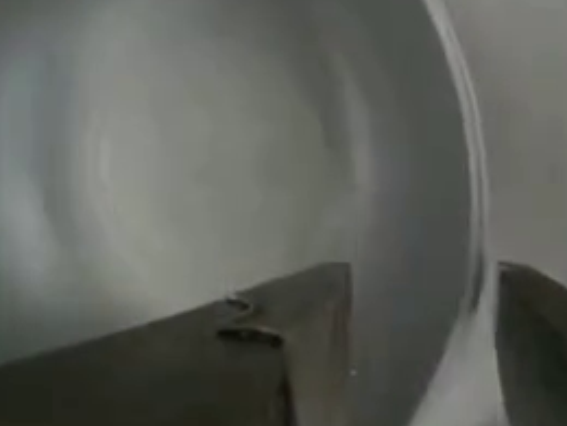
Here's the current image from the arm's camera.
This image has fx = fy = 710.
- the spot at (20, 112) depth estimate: 17.4 centimeters
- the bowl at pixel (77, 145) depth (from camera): 17.8 centimeters
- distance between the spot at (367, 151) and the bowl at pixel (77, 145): 7.1 centimeters
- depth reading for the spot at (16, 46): 16.9 centimeters
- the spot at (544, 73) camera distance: 16.6 centimeters
